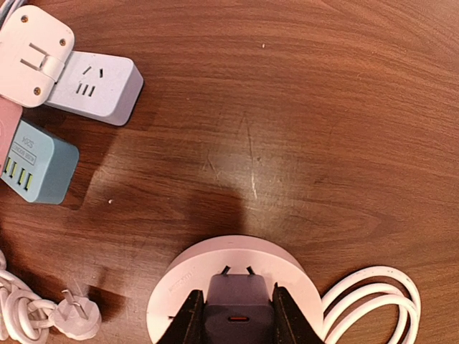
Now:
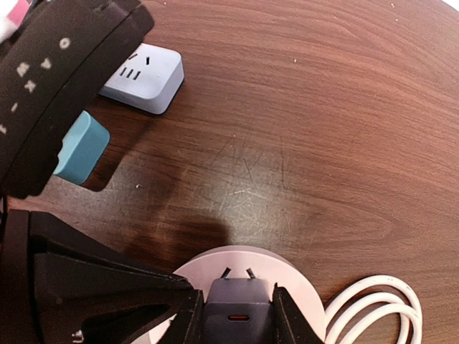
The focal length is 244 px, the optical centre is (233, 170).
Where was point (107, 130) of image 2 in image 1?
[76, 147]
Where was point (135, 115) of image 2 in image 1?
[100, 128]
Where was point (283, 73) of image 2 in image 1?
[250, 62]
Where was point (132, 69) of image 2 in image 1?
[87, 85]
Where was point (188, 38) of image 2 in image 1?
[147, 35]
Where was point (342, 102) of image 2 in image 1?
[318, 88]
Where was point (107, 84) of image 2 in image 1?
[65, 105]
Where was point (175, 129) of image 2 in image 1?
[139, 139]
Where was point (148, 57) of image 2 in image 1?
[101, 69]
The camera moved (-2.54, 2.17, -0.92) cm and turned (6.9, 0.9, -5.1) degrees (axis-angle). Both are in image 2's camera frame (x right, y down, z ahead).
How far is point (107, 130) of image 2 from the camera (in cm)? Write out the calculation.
Same point in image 1: (76, 147)
Lens distortion: too large to triangulate
Depth by eye ≈ 17.1 cm
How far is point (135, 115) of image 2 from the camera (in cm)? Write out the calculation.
Same point in image 1: (100, 128)
Lens distortion: too large to triangulate
Depth by eye ≈ 17.4 cm
